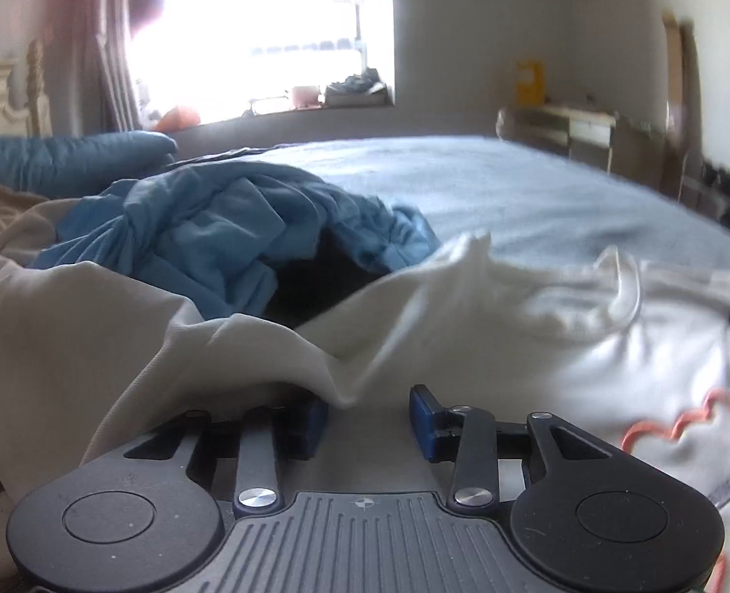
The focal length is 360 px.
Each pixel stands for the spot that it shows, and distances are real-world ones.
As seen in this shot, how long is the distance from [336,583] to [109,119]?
2.003 metres

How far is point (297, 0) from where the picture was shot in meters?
1.884

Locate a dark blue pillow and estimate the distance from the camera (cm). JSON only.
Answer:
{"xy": [73, 155], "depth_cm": 65.1}

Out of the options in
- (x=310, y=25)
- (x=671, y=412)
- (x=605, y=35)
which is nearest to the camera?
(x=671, y=412)

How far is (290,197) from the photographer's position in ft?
0.649

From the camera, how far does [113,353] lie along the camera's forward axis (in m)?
0.104

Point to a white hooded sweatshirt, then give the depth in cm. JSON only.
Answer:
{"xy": [535, 336], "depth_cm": 21.3}

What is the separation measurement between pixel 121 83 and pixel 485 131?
1996mm

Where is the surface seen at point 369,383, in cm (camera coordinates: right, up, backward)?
(0.2, -3.6, -14.8)

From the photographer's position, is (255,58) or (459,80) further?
(255,58)

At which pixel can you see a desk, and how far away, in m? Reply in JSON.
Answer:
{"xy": [574, 122], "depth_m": 1.384}

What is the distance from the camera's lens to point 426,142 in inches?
41.79

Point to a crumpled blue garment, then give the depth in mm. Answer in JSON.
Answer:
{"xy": [218, 230], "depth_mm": 163}

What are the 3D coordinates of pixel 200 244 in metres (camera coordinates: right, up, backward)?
(-0.075, 0.024, -0.155)

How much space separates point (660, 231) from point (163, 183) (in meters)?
0.571

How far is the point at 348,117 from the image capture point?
69.59 inches

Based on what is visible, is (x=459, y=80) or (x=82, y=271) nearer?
(x=82, y=271)

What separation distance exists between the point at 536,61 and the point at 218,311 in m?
2.119

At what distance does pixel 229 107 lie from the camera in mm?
2134

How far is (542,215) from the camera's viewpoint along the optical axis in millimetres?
420

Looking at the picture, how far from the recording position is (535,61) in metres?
1.528
